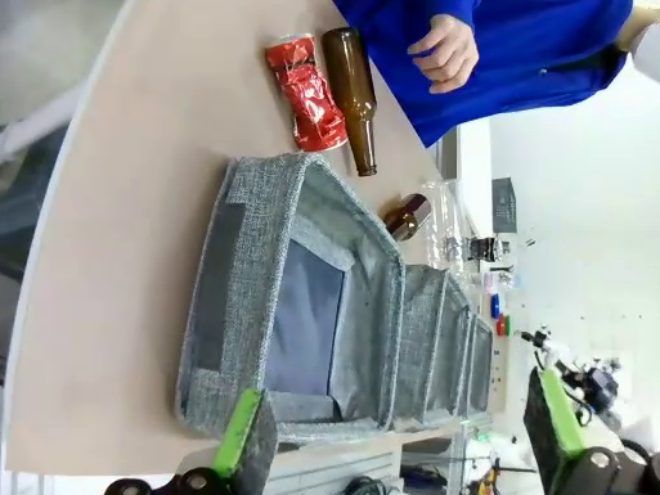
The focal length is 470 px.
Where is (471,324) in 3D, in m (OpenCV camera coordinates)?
(0.286, 0.154, 0.904)

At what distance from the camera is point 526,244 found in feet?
10.67

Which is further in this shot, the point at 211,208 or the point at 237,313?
the point at 211,208

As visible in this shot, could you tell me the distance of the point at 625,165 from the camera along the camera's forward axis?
2494 mm

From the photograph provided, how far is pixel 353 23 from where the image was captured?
0.80m

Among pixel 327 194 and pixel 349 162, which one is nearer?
pixel 327 194

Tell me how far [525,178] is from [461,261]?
2.00m

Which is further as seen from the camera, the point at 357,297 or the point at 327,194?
the point at 357,297

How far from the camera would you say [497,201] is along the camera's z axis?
212.2cm

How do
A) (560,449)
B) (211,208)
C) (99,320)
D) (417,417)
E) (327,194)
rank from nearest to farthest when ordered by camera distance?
(560,449) < (99,320) < (211,208) < (327,194) < (417,417)

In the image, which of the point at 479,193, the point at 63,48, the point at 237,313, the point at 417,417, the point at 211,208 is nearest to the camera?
the point at 237,313

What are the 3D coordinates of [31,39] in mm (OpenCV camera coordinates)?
(-755, -544, 935)

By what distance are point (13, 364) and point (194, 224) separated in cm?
18.0

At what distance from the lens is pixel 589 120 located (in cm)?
237.1

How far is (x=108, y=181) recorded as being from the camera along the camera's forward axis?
287mm

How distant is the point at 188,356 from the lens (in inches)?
12.95

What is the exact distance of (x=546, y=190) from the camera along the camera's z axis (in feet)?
9.52

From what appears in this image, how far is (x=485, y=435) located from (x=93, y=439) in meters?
2.17

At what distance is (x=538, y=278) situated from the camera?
313.4 centimetres

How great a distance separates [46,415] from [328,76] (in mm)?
501

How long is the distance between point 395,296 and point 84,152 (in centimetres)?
40.6

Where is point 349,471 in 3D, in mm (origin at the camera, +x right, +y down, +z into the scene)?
(43, 467, 897)

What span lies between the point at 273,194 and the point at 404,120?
563 millimetres
